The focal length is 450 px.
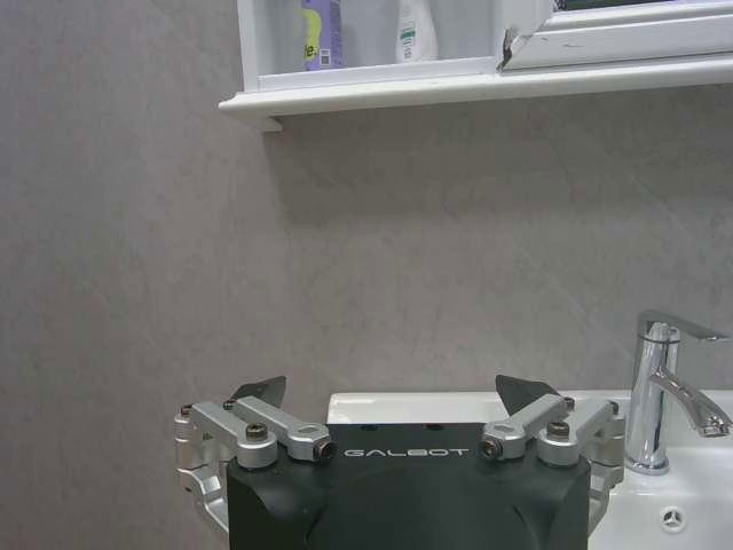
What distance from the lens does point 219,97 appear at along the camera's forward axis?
0.591m

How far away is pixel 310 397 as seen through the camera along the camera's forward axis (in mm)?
647

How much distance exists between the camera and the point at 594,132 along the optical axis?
546mm

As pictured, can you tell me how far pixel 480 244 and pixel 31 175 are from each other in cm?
64.5

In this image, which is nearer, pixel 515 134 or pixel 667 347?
pixel 667 347

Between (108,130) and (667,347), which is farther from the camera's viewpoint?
(108,130)

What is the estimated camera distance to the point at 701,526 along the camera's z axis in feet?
1.579

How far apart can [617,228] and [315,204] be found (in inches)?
15.24

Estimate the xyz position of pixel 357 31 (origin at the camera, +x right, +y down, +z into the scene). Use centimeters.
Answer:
(-1.4, -31.3, 56.1)

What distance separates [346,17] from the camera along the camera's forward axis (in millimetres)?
558

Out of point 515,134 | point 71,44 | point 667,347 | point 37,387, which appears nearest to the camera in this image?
point 667,347

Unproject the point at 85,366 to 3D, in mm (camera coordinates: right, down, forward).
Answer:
(-436, 131, 684)

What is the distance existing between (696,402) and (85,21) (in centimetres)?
85.4

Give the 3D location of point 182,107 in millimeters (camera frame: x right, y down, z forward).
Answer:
(-252, -234, 603)

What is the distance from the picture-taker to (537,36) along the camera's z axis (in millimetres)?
435

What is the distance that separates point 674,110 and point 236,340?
0.636 meters

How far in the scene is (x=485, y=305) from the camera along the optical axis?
596mm

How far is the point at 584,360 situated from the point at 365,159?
39.1 cm

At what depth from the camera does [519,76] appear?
44.1 centimetres

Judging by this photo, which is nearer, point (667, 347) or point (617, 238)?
point (667, 347)

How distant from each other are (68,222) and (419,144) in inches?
20.35

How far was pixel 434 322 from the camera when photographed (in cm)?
60.7

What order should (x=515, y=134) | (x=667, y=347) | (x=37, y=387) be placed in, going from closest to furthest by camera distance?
1. (x=667, y=347)
2. (x=515, y=134)
3. (x=37, y=387)
